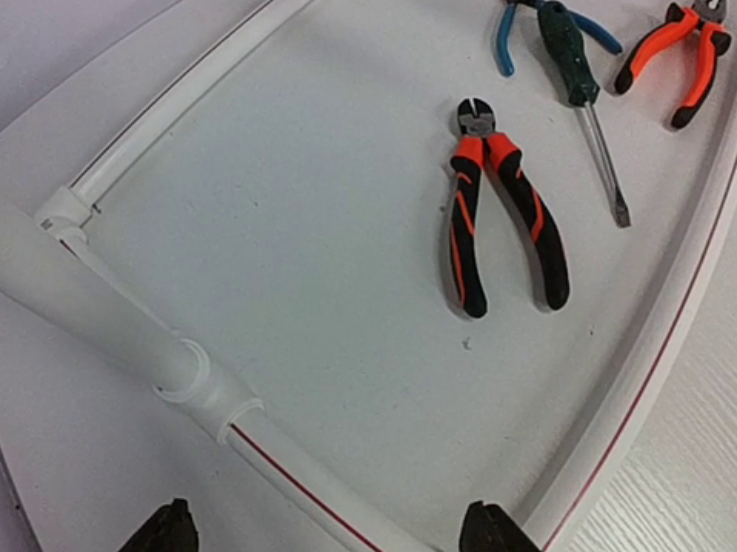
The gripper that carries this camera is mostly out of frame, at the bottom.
The lateral shift required before the jaws line up with the pliers @ 533,223 is 12 cm to the right.
The approach-axis offset between the TCP and the pliers @ 533,223 is 22 cm.
